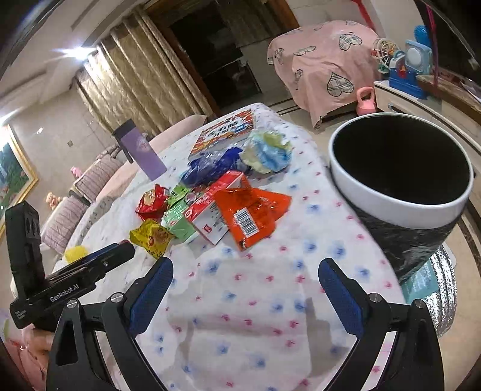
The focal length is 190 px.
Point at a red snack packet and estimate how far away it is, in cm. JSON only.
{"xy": [248, 216], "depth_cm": 19.2}
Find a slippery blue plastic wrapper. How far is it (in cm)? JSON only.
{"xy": [204, 170], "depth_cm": 24.5}
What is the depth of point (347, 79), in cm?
92.3
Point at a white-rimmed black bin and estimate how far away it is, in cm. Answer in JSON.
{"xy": [401, 171], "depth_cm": 23.1}
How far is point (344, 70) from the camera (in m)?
0.885
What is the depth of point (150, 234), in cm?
23.0
